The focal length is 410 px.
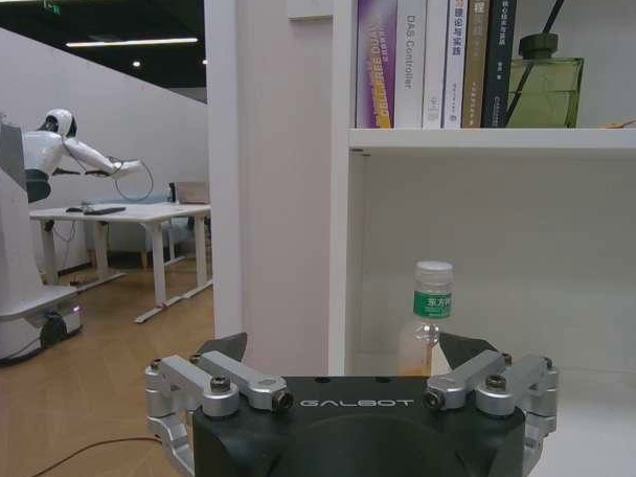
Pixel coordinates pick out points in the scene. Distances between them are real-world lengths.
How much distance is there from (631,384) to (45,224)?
3552 millimetres

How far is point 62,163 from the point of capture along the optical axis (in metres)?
2.971

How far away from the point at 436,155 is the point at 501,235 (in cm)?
17.4

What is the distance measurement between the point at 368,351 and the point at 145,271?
390.8 cm

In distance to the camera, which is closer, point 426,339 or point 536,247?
point 426,339

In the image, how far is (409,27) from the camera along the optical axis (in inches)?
17.33

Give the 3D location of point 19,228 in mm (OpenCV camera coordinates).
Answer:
(-1610, -53, 2218)

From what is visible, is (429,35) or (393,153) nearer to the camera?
(429,35)

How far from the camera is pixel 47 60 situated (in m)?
3.840

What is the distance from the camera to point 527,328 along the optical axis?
64.2cm

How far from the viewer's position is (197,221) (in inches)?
141.30

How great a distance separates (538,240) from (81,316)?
3.101 metres

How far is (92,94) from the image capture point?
4.298m

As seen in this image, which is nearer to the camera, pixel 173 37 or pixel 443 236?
pixel 443 236

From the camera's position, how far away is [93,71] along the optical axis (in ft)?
14.182

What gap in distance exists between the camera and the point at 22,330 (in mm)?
2207

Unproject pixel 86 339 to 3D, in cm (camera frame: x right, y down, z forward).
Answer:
(-143.5, 62.6, 253.7)

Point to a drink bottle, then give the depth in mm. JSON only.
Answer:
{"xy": [427, 320], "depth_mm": 447}
